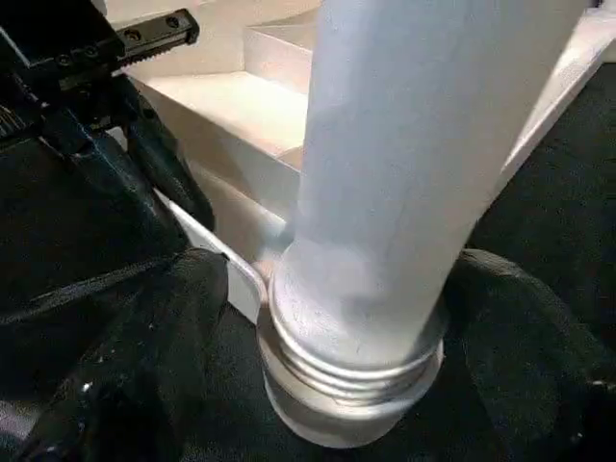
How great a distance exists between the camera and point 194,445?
12.6 cm

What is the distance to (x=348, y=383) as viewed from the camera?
86 millimetres

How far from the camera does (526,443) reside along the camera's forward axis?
6.5 cm

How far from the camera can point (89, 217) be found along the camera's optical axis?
19.6 centimetres

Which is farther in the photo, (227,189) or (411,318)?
(227,189)

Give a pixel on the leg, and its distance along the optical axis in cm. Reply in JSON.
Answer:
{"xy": [384, 193], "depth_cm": 6.1}

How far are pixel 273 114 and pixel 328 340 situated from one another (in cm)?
23.5

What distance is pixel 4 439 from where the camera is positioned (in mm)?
125

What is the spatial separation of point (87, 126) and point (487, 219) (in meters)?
0.204

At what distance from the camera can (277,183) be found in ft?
0.636

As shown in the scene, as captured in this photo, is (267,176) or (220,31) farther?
(220,31)

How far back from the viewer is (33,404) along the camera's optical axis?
132mm

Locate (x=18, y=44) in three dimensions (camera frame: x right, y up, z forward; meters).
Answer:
(-0.114, 0.074, 0.146)

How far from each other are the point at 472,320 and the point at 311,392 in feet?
0.134

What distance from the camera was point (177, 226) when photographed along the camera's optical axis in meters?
0.169

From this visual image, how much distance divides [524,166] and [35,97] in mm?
273

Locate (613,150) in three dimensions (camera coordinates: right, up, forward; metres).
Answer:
(0.217, 0.060, 0.266)
